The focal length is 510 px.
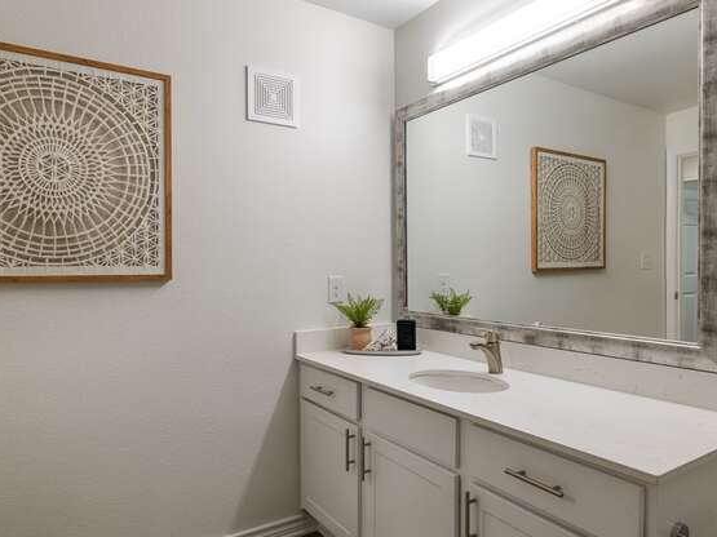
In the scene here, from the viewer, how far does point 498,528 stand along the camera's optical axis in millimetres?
1273

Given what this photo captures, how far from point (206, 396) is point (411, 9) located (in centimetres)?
188

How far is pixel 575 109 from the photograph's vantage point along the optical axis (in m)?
1.74

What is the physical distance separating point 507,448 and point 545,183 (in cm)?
97

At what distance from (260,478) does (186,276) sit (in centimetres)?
89

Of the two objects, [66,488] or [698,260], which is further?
[66,488]

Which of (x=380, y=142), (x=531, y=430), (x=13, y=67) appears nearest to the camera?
(x=531, y=430)

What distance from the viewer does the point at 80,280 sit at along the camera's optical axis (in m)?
1.73

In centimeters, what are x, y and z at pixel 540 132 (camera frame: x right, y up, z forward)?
(65, 49, 183)

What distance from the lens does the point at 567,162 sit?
68.8 inches

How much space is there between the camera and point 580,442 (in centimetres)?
110

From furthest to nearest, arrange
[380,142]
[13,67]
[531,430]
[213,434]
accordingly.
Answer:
[380,142]
[213,434]
[13,67]
[531,430]

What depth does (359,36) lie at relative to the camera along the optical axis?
2.38m

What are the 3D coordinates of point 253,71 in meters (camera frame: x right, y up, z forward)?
(-0.43, 0.80, 2.07)

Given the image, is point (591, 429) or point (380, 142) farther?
point (380, 142)

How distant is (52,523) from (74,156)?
1237mm

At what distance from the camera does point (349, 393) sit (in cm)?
185

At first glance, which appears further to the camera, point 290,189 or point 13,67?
point 290,189

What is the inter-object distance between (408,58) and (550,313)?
1.37m

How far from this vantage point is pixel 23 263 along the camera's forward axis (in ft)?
5.38

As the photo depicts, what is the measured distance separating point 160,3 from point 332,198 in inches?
39.2

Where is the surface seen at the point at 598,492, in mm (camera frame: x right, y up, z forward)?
(490, -458, 1047)

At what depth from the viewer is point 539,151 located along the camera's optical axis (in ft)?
6.01
